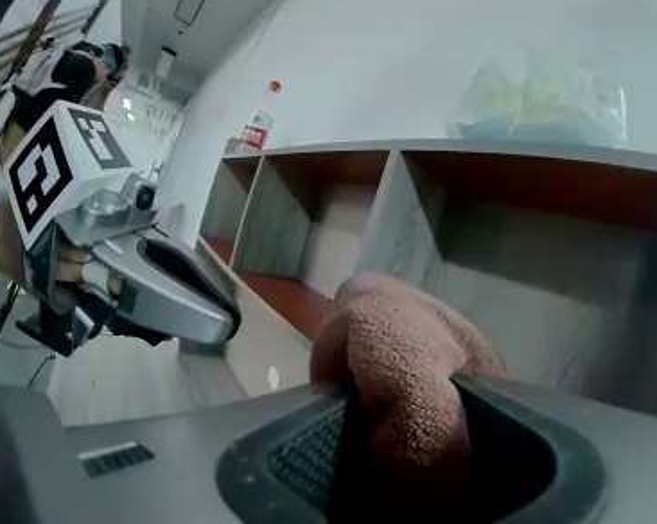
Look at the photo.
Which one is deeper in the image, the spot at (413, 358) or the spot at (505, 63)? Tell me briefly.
The spot at (505, 63) is the more distant one.

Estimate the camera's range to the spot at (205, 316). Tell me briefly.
It's 18.2 centimeters away.

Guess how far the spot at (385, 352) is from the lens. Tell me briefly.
Depth: 9.2 centimeters.

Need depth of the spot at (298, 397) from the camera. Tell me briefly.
9.2 centimeters.

